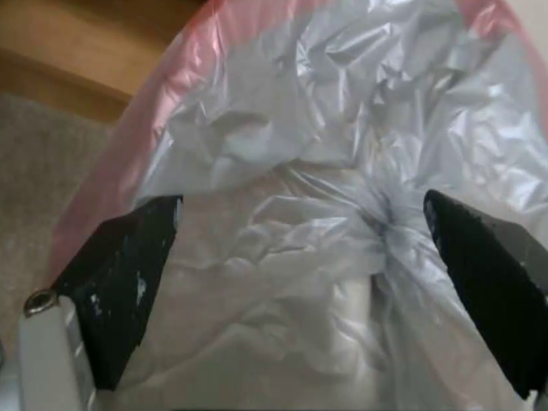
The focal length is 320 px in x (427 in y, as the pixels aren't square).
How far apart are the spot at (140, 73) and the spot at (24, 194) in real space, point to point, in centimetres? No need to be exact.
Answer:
~17cm.
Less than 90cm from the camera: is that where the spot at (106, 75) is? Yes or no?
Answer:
Yes.
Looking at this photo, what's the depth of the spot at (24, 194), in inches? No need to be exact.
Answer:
~15in.
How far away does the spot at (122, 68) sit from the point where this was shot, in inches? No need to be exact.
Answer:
~15in.
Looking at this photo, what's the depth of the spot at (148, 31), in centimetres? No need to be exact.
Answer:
~42cm.
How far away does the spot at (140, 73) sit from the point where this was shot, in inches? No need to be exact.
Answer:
~15in.
